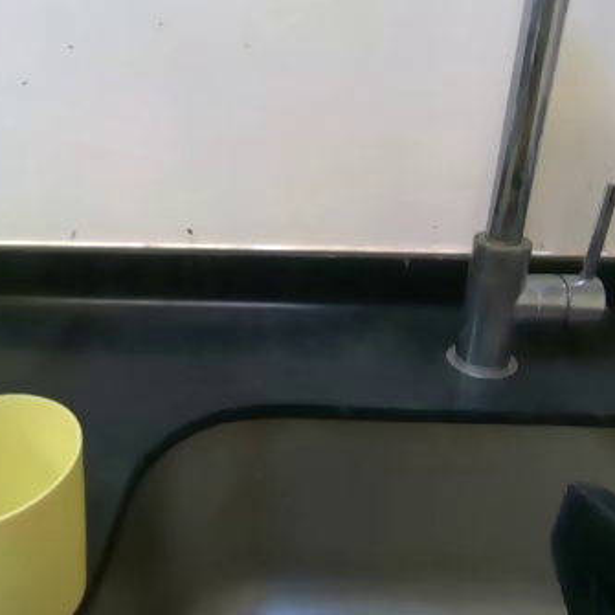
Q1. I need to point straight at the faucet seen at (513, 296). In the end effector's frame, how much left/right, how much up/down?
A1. The in-plane displacement from the gripper axis to the faucet seen at (513, 296) amounts to 16.0 cm to the right and 11.5 cm down.

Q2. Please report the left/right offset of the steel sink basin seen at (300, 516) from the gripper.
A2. Close to 1.8 cm to the right.

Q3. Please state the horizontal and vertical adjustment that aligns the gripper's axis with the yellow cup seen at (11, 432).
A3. It's 11.2 cm to the left and 10.2 cm down.

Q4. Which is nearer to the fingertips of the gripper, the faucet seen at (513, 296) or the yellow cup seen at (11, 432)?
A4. The closer one is the yellow cup.

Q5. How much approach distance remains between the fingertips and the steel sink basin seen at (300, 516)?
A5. 17.5 cm along the approach axis.

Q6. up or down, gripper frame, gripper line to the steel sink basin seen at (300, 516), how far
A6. Shift 20.4 cm down to line up.

